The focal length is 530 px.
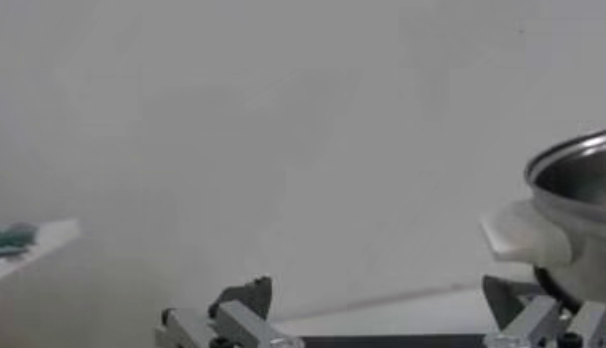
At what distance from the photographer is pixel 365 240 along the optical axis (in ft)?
2.323

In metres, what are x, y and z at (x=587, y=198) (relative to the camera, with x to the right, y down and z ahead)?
(0.236, 0.021, 0.414)

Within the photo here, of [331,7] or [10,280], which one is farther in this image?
[10,280]

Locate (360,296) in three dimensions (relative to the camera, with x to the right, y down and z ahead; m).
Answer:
(0.082, 0.168, 0.725)

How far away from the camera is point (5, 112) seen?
0.729 metres

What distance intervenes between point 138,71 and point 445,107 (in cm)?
39.8

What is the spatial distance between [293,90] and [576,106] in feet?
1.190

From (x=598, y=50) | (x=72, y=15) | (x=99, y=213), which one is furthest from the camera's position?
(x=99, y=213)

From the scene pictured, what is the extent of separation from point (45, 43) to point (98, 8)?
0.085m

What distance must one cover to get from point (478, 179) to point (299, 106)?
253 mm

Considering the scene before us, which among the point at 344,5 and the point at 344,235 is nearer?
the point at 344,5

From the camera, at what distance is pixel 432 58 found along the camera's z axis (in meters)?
0.646

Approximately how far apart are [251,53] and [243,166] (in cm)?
14.8

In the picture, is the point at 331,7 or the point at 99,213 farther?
the point at 99,213

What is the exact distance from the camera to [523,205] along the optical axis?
0.357 m

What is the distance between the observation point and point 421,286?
0.712 meters

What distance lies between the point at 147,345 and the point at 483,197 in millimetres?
517

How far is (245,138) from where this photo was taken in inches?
27.47

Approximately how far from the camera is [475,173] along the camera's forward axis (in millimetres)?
671

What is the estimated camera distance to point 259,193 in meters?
0.712

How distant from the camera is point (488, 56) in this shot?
2.091 ft

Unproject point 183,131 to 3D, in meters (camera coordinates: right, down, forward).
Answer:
(-0.155, -0.056, 0.706)

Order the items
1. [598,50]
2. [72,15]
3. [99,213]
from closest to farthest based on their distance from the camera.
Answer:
[598,50] → [72,15] → [99,213]
